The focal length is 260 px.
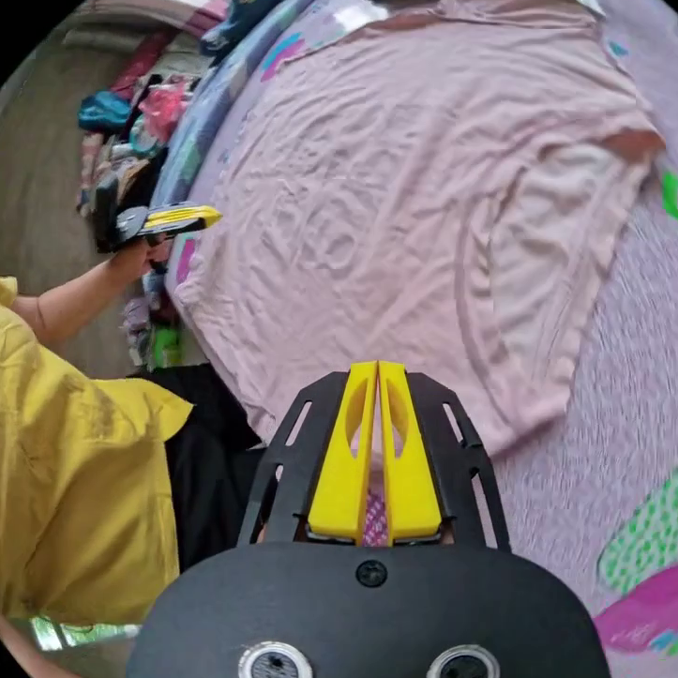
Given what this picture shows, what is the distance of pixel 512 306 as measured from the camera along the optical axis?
0.15 m

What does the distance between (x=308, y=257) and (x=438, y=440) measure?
23.2 centimetres

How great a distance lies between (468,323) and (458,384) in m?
0.04

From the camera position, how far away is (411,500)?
59 mm

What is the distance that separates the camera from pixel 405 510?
0.06 metres

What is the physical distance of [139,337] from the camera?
2435 millimetres

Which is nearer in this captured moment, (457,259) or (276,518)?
(276,518)

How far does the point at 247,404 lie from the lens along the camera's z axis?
336 millimetres

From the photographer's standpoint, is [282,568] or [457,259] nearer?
[282,568]

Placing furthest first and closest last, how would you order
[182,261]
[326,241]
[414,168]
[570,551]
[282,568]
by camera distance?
[182,261], [326,241], [414,168], [570,551], [282,568]

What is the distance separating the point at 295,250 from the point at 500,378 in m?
0.23

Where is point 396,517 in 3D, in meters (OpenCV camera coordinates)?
(0.013, 0.044, 0.056)

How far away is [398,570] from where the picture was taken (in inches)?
1.53

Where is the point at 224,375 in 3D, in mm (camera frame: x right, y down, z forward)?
(-174, 52, 382)

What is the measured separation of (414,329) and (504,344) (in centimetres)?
6.7

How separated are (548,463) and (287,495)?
0.556 feet

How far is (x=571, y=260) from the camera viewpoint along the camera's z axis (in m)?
0.12

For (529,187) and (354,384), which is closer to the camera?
(354,384)

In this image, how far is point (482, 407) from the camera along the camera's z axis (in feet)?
0.52

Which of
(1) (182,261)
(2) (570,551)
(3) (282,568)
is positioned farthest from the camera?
(1) (182,261)

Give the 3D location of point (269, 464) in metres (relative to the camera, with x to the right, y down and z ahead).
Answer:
(-0.022, 0.037, 0.073)

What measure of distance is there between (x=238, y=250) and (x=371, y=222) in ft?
0.76

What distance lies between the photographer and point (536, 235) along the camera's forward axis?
0.449 ft
